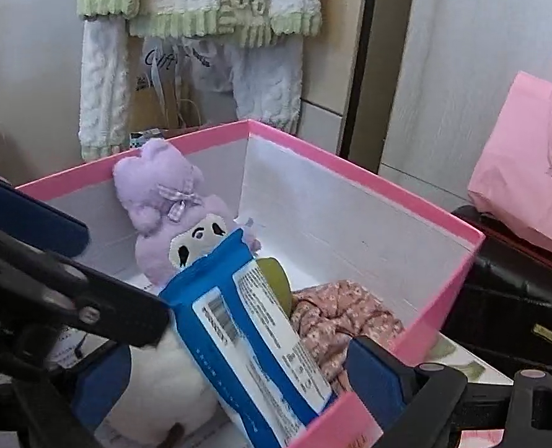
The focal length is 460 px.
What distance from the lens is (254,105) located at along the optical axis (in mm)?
1199

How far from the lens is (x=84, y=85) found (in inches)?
35.63

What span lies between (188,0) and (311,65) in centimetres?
42.7

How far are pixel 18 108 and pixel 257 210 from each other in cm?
126.6

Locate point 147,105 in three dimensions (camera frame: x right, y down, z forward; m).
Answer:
(-0.409, -0.385, 1.413)

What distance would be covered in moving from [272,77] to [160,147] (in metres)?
0.928

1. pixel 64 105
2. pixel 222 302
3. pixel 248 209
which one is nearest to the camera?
pixel 222 302

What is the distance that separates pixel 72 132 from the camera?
147.5 cm

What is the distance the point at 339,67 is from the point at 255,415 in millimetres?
1053

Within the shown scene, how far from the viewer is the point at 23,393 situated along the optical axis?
0.249 ft

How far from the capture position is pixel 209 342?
205mm

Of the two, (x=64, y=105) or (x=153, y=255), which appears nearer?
(x=153, y=255)

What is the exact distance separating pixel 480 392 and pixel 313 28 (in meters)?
1.032

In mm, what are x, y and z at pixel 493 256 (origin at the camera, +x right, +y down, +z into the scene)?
(367, 52, 717)

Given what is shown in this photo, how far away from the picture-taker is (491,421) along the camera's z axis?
0.274 ft

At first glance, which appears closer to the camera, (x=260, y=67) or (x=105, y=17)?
(x=105, y=17)

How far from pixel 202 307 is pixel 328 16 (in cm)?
105.3

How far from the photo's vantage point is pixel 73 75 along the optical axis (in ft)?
4.531

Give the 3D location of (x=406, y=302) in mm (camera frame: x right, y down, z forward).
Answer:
(93, 55, 316)

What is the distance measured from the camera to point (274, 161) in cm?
36.0

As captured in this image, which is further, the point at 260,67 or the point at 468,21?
the point at 260,67

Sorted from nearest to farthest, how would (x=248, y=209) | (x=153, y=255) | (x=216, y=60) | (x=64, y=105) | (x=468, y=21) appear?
1. (x=153, y=255)
2. (x=248, y=209)
3. (x=468, y=21)
4. (x=216, y=60)
5. (x=64, y=105)

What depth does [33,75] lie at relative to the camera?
4.199 ft
